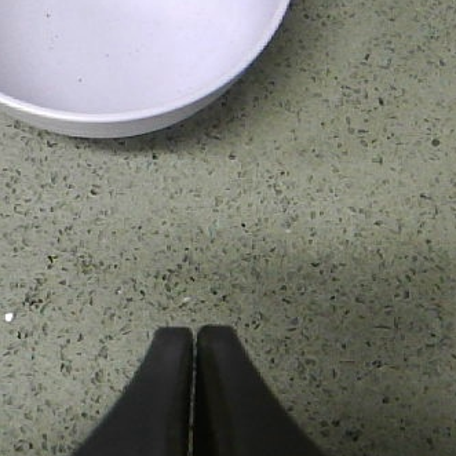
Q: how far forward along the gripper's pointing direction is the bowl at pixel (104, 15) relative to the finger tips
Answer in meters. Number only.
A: 0.181
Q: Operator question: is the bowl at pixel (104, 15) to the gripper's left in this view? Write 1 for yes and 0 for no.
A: 1
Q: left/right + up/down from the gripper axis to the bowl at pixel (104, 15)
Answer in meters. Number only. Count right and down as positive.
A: (-0.035, -0.044)
